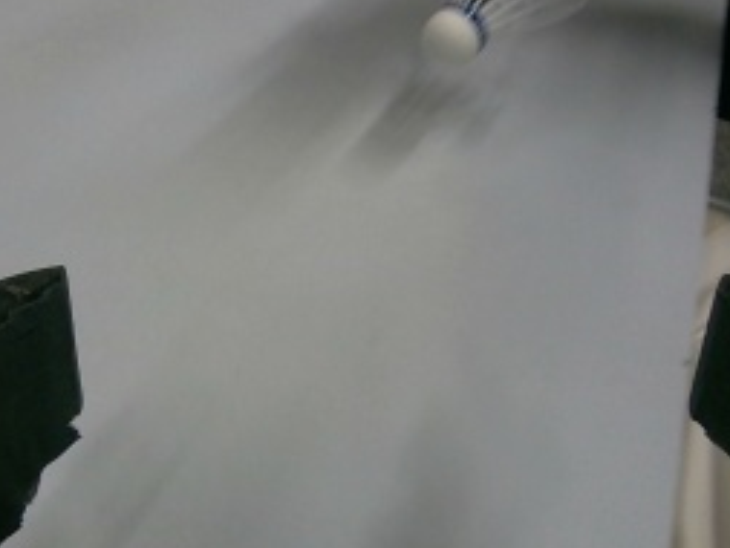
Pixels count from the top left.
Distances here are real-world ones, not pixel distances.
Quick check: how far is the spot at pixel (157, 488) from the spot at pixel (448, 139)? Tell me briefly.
Somewhere around 0.224 meters.
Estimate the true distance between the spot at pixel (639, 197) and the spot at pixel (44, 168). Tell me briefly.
Estimated: 0.285 meters.
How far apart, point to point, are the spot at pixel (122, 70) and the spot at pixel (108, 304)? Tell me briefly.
approx 0.173 meters
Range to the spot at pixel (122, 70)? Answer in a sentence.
It's about 0.344 meters away.
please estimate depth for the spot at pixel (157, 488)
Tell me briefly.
Maybe 0.187 meters.
